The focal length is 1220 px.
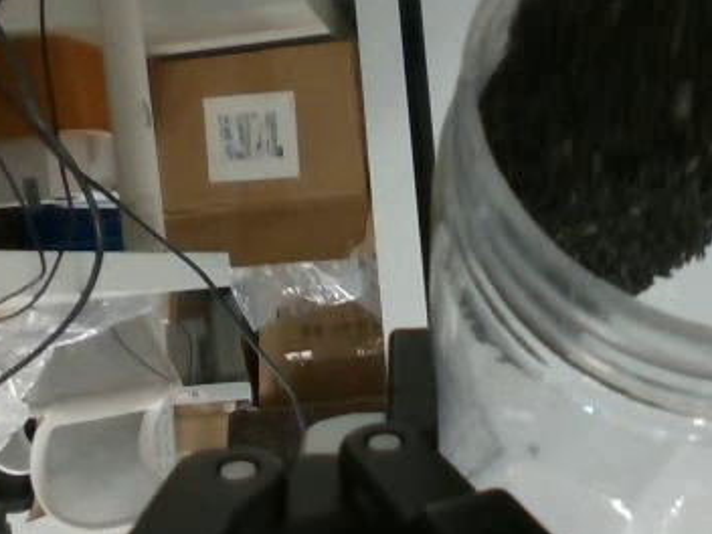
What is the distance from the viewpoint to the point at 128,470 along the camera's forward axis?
2264 mm

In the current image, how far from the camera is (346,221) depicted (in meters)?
1.310

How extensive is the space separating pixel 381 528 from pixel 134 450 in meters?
2.187

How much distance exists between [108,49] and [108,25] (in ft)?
0.072

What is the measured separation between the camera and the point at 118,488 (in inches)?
89.18

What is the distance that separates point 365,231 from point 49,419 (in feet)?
3.347

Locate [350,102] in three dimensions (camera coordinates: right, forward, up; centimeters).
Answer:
(-0.5, 128.9, 17.5)

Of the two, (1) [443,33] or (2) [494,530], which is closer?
(2) [494,530]

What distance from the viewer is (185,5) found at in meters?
1.195

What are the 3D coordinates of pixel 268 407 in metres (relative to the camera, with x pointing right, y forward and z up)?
(-0.126, 1.784, -0.203)

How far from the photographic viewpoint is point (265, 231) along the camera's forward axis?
1322 mm

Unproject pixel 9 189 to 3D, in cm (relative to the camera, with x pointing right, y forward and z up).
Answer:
(-34.1, 123.3, 7.7)

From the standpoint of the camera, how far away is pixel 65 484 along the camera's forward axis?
89.24 inches

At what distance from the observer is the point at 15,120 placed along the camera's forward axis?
3.980 ft

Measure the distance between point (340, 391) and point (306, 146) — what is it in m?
0.480

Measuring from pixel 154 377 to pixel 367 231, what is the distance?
92.4 cm

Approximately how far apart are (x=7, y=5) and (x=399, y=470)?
1151mm

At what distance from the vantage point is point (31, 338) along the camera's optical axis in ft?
5.063

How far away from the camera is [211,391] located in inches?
98.70
